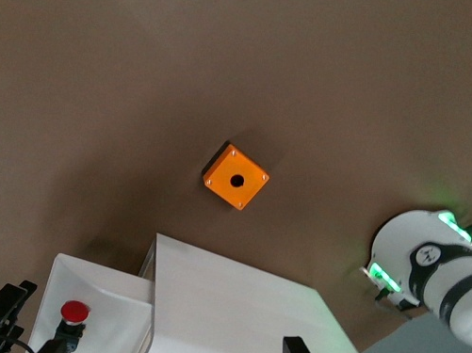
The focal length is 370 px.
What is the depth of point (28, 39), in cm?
52.9
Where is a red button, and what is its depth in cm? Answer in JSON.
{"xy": [73, 312], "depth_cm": 52.7}
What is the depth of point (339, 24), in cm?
55.0
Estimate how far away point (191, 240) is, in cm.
69.9
